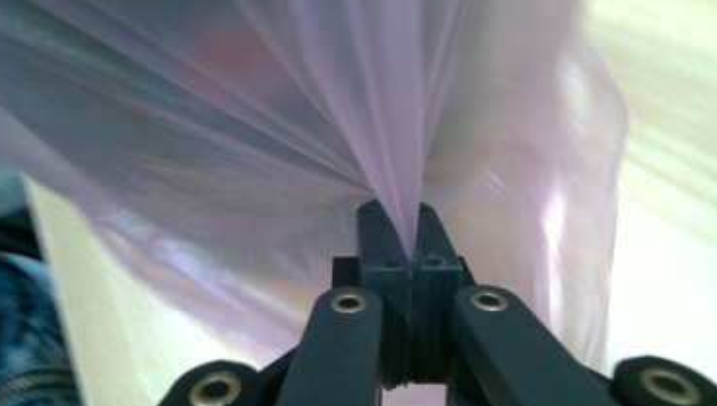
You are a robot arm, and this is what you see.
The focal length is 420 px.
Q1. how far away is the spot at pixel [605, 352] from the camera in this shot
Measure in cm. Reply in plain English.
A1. The camera is separated from the spot at pixel [605, 352] by 13.9 cm.

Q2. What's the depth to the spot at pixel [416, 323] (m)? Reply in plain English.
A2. The spot at pixel [416, 323] has a depth from the camera of 0.082 m.

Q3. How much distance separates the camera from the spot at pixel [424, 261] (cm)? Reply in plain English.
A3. Along the camera's viewing axis, the spot at pixel [424, 261] is 8.3 cm out.

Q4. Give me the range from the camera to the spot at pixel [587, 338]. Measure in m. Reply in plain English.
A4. The spot at pixel [587, 338] is at a depth of 0.143 m.

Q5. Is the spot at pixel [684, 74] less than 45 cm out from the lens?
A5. Yes

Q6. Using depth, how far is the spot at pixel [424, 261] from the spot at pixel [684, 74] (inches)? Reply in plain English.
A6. The vector from the spot at pixel [424, 261] to the spot at pixel [684, 74] has a length of 8.0 in.

